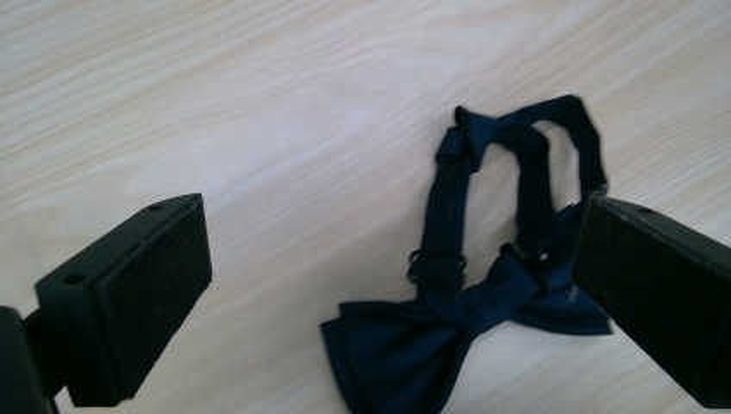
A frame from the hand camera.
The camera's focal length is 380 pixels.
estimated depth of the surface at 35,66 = 170 mm
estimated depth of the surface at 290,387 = 147 mm
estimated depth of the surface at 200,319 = 151 mm
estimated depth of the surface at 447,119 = 168 mm
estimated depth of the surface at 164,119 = 167 mm
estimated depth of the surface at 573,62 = 173 mm
